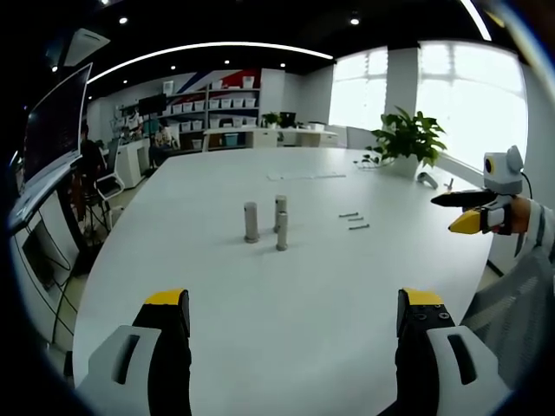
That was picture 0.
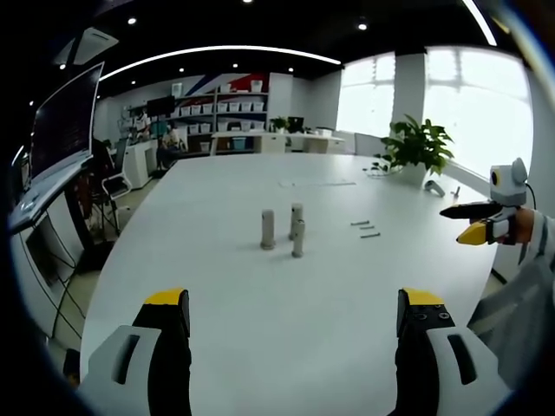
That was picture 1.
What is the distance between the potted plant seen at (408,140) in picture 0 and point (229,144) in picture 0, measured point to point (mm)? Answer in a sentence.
Taking depth into account, the potted plant seen at (408,140) in picture 0 and point (229,144) in picture 0 are 4682 millimeters apart.

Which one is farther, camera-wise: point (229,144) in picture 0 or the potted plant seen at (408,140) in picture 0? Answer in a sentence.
In terms of distance to the camera, between point (229,144) in picture 0 and the potted plant seen at (408,140) in picture 0 the larger belongs to point (229,144) in picture 0.

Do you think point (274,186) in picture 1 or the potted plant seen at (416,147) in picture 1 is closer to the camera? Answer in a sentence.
Looking at point (274,186) in picture 1 and the potted plant seen at (416,147) in picture 1, the camera sits closer to point (274,186) in picture 1.

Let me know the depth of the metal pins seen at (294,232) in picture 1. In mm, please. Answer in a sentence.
The distance between the lens and the metal pins seen at (294,232) in picture 1 is 269 millimeters.

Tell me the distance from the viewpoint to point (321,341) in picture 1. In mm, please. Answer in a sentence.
The distance from the camera to point (321,341) in picture 1 comes out to 161 millimeters.

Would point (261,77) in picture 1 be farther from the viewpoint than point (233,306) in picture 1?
yes

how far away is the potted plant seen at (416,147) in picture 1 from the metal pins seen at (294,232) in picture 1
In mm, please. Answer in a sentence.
The straight-line distance between the metal pins seen at (294,232) in picture 1 and the potted plant seen at (416,147) in picture 1 is 836 millimeters.

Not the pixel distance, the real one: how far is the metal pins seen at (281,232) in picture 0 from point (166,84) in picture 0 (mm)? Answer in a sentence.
As the crow flies, the metal pins seen at (281,232) in picture 0 to point (166,84) in picture 0 is 5935 millimeters.

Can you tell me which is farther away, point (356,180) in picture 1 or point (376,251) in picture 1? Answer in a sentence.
Of point (356,180) in picture 1 and point (376,251) in picture 1, the camera is farther from point (356,180) in picture 1.

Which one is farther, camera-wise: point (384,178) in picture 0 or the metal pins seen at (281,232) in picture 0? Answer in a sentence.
Between point (384,178) in picture 0 and the metal pins seen at (281,232) in picture 0, the object deeper in the scene is point (384,178) in picture 0.

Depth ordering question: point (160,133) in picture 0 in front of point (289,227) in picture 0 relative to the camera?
no

